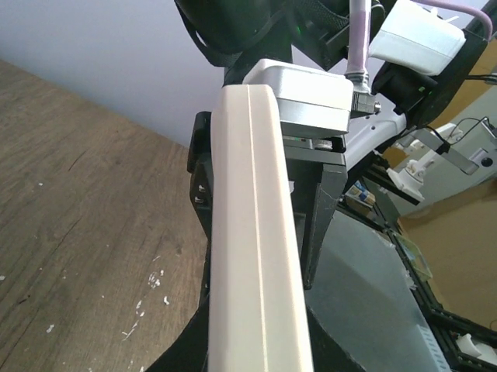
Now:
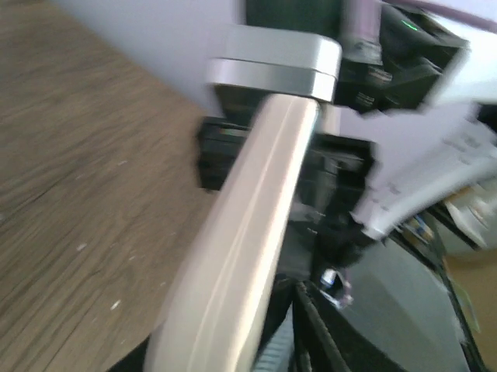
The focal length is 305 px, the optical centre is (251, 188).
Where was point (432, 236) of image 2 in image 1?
[373, 200]
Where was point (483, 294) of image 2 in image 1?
[436, 244]
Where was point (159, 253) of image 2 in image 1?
[95, 267]
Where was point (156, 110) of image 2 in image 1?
[73, 126]
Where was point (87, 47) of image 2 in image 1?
out of view
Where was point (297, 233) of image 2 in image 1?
moved
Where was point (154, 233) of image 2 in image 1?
[86, 249]
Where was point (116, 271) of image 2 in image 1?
[47, 295]
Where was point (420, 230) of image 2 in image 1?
[362, 196]
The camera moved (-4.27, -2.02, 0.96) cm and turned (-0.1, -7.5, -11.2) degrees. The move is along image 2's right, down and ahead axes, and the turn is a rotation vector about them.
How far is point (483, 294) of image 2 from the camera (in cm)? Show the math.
Match in image 1: (436, 244)
Lens distortion: small
With the camera's turn undone = (436, 244) rotated by (0.1, 7.5, 11.2) degrees = (479, 291)
Disparity in x = 479 - 483 = -4 px, too small to triangulate
Depth by eye ~ 287.2 cm
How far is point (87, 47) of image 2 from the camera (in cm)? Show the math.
Match in image 1: out of view, so can't triangulate
Depth by eye ~ 60.0 cm
